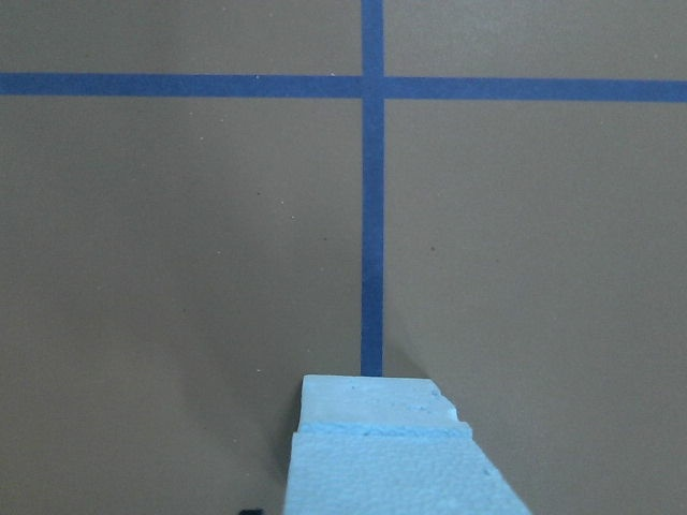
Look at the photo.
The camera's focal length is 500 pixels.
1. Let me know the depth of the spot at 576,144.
~226 mm
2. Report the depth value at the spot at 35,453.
~221 mm
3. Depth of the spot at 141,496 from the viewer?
~223 mm
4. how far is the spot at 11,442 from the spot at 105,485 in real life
~46 mm
